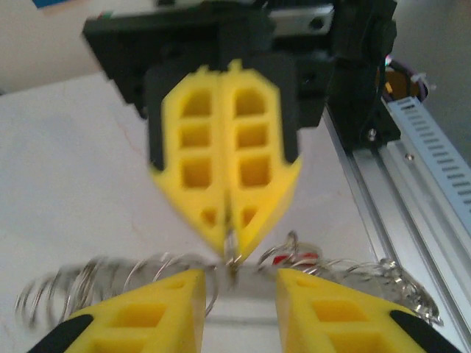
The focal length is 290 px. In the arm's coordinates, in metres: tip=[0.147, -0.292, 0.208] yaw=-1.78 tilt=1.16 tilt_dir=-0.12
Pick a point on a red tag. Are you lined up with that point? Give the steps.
Red tag: at (280, 259)
Where the gripper would land if it went straight down: (240, 283)
Gap right in the picture ≈ -0.001 m
Gap up in the picture ≈ 0.091 m
Picture right, in the arm's axes = (cos(yaw), sin(yaw)) = (cos(-1.78), sin(-1.78)) = (-0.208, -0.978)
Picture up, in the arm's axes = (-sin(yaw), cos(yaw)) = (0.978, -0.208)
Move = gap right × picture right + gap up × picture up = -0.001 × (-0.208, -0.978) + 0.091 × (0.978, -0.208) = (0.089, -0.018) m
Goal = tip + move = (0.147, -0.292) + (0.089, -0.018) = (0.236, -0.310) m
Distance to move = √(0.089² + (-0.018)²) = 0.091 m
Lined up (within 0.02 m)? 0.091 ≥ 0.02, so no
